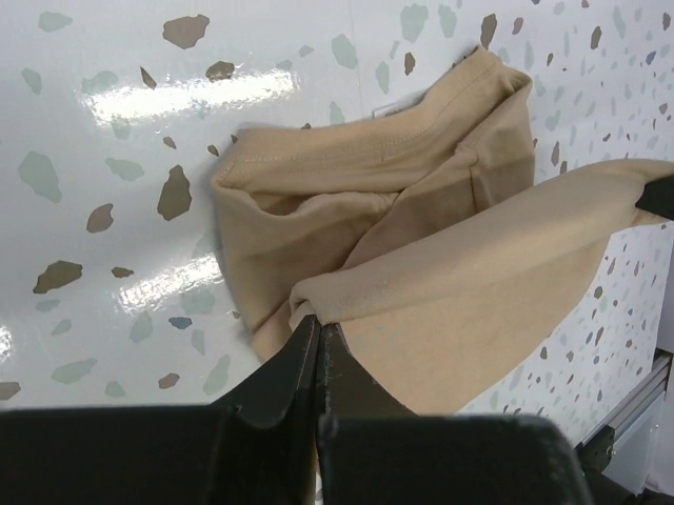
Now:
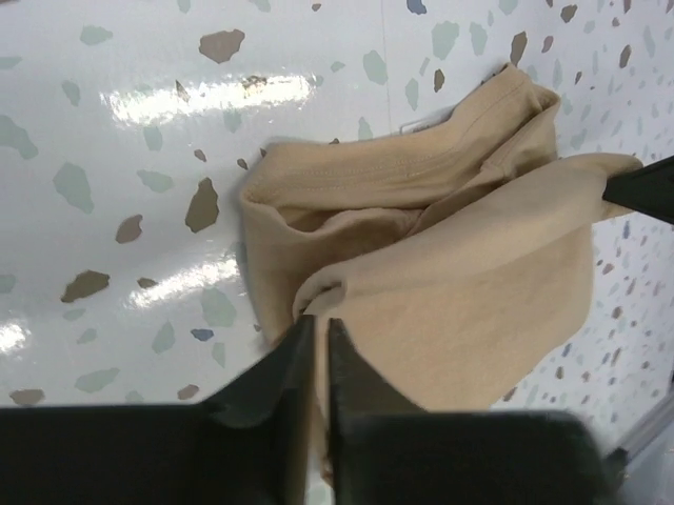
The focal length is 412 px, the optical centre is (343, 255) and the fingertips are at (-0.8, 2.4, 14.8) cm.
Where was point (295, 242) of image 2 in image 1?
[270, 227]
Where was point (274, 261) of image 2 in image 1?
[250, 247]
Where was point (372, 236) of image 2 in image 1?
[348, 219]
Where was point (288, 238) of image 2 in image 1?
[262, 222]
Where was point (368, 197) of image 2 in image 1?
[342, 181]
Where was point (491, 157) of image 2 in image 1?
[465, 139]
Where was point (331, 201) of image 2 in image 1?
[304, 185]
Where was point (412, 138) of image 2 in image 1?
[384, 122]
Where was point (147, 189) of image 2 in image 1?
[117, 178]
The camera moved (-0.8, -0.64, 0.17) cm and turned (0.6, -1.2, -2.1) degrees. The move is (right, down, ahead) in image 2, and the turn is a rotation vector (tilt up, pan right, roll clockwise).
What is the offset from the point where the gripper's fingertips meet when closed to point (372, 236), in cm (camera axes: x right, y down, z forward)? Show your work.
In image 1: (348, 219)
Lens distortion: small
Without the rotation = (348, 219) rotated by (-0.6, 1.2, 2.1) degrees = (358, 224)
Parallax in x = 358 - 372 = -14 px
Pixels from centre = 358 - 343 = 15 px
Depth = (focal length * move right - pixels from centre * move ahead) / parallax = (412 * (-0.8) - 15 * 0.17) / (-14) = (-329.6 - 2.55) / (-14) = -332.15 / (-14) = 23.7 cm
Right of the camera = (x - centre x) * depth / focal length = (372 - 343) * 23.7 / 412 = 1.7 cm
Down from the camera = (y - centre y) * depth / focal length = (236 - 255) * 23.7 / 412 = -1.1 cm
From the fingertips = (right, down, depth) - fingertips = (1.7, -1.1, 23.7) - (-0.8, 2.4, 14.8) = (2.5, -3.5, 8.9) cm
Between the fingers? no
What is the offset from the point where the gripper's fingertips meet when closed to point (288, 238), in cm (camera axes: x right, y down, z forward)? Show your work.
In image 1: (262, 222)
Lens distortion: small
Without the rotation = (262, 222) rotated by (-0.6, 1.2, 2.1) degrees = (272, 224)
Parallax in x = 272 - 288 = -16 px
Pixels from centre = 272 - 343 = -71 px
Depth = (focal length * move right - pixels from centre * move ahead) / parallax = (412 * (-0.8) - (-71) * 0.17) / (-16) = (-329.6 - (-12.07)) / (-16) = -317.53 / (-16) = 19.8 cm
Right of the camera = (x - centre x) * depth / focal length = (288 - 343) * 19.8 / 412 = -2.6 cm
Down from the camera = (y - centre y) * depth / focal length = (238 - 255) * 19.8 / 412 = -0.8 cm
From the fingertips = (right, down, depth) - fingertips = (-2.6, -0.8, 19.8) - (-0.8, 2.4, 14.8) = (-1.8, -3.2, 5.0) cm
Between the fingers? no
